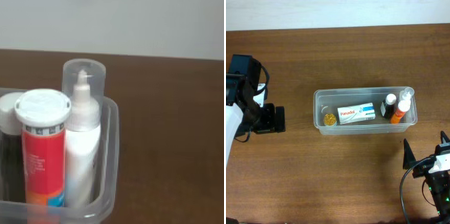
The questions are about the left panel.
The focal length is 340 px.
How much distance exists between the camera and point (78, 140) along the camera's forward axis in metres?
0.240

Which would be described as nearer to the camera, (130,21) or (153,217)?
(153,217)

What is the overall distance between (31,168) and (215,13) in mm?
479

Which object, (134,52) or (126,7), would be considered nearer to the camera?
(126,7)

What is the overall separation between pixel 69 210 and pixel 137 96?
1.067 ft

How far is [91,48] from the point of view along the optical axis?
628 millimetres

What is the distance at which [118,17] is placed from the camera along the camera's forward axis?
59.6 centimetres

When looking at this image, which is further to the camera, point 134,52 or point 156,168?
point 134,52

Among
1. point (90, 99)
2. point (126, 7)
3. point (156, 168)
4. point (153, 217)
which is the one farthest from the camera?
point (126, 7)

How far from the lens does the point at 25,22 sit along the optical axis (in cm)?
60.1

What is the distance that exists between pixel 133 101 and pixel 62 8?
228 mm

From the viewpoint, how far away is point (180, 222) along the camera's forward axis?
0.321 meters

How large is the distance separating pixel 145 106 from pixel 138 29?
18.5cm

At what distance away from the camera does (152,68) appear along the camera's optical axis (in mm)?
588

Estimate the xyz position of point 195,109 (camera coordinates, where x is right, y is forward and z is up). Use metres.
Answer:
(0.110, 0.483, 0.004)

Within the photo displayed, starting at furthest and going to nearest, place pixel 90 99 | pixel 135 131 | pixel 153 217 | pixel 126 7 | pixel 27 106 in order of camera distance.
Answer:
pixel 126 7 > pixel 135 131 > pixel 153 217 > pixel 90 99 > pixel 27 106

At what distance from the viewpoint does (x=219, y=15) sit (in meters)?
0.592

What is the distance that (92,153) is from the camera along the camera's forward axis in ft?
0.810

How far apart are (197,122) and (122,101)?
10.3cm

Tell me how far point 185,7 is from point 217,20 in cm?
5.7

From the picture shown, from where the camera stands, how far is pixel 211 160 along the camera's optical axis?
15.58 inches

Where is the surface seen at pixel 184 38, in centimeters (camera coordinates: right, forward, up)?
(12.4, 61.4, 13.0)

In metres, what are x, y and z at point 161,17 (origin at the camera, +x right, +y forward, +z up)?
(0.083, 0.596, 0.163)
